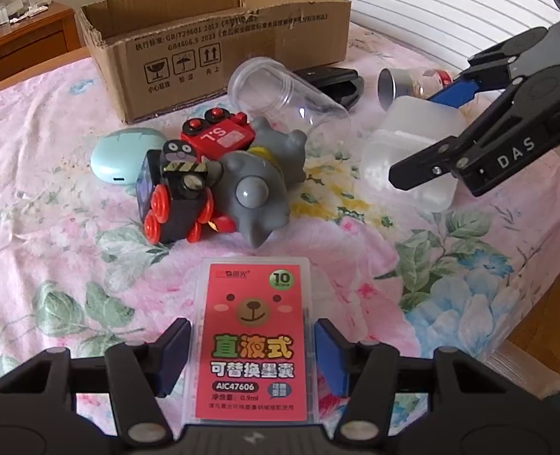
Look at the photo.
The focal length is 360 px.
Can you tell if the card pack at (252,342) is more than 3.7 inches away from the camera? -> yep
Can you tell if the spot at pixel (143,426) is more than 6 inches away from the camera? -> nope
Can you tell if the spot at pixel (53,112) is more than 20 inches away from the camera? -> nope
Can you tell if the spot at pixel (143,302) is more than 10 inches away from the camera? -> nope
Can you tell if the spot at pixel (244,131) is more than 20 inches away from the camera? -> nope
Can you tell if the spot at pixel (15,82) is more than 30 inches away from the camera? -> nope
